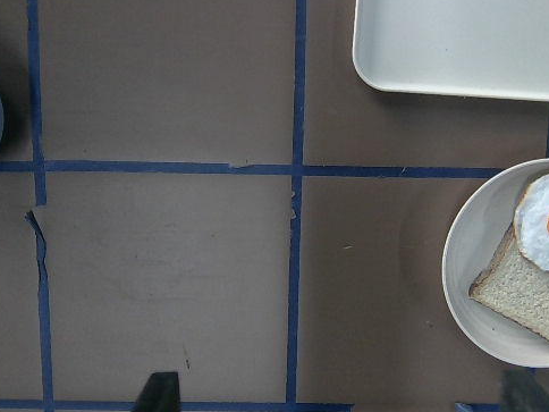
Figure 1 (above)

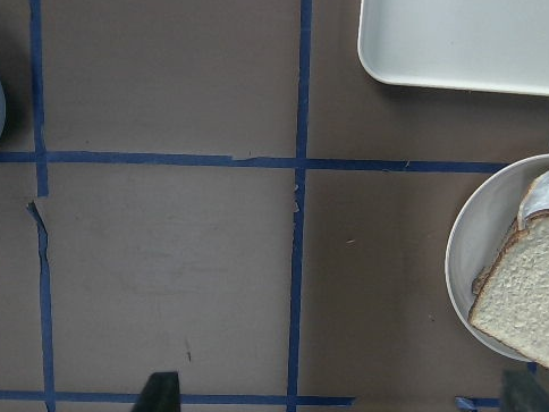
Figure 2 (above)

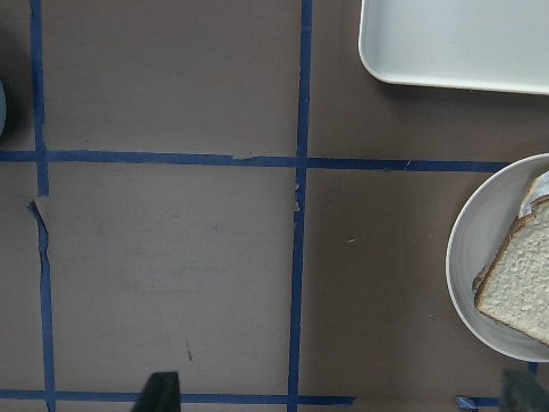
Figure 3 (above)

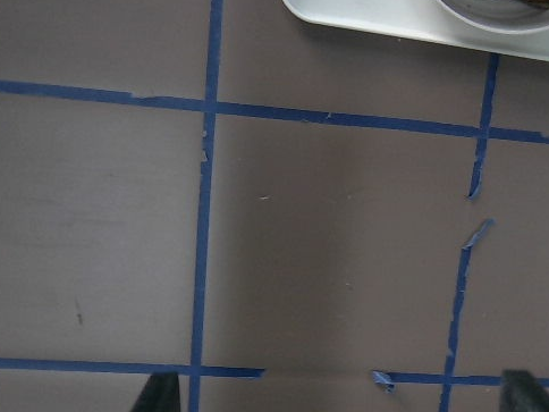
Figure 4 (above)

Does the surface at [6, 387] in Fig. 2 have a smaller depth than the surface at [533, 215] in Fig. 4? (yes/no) No.
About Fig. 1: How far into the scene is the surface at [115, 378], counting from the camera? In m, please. Roughly 0.527 m.
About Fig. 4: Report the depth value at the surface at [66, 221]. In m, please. Roughly 0.481 m.
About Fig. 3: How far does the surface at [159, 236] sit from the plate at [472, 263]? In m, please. Roughly 0.300 m.
